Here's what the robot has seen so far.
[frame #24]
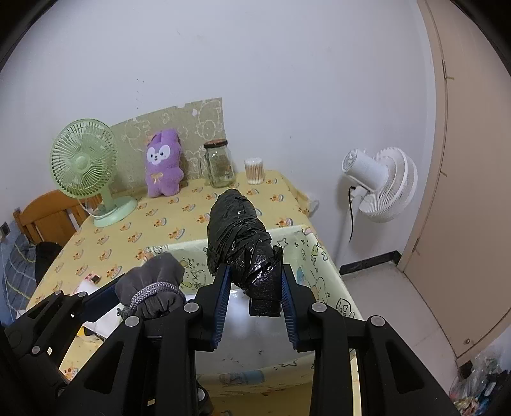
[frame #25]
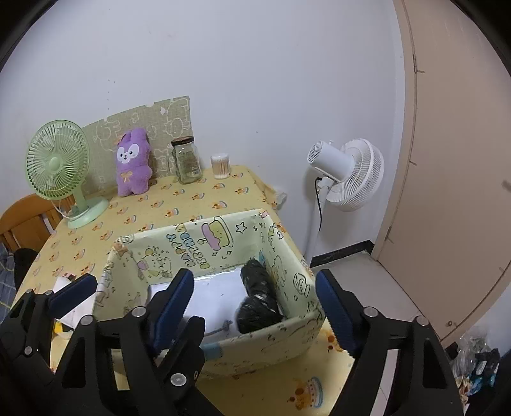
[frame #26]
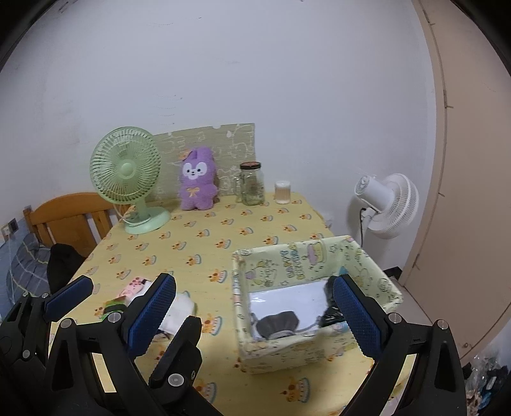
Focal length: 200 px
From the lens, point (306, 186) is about 0.805 meters away.
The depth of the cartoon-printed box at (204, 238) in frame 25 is 0.235 meters.
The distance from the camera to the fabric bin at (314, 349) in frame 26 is 0.177 meters.
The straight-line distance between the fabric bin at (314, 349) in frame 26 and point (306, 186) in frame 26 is 0.706 meters.
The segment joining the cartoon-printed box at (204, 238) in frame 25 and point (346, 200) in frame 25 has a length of 0.540 meters.
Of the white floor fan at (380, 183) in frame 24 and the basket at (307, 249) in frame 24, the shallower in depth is the basket.
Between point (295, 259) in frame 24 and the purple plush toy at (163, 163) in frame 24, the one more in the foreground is point (295, 259) in frame 24.
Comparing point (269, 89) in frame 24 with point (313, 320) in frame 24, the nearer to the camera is point (313, 320) in frame 24.
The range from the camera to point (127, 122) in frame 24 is 0.541 meters.
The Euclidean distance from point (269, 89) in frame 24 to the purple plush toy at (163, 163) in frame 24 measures 0.427 meters.
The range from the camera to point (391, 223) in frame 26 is 0.611 meters.
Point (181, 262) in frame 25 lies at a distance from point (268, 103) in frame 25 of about 0.632 meters.
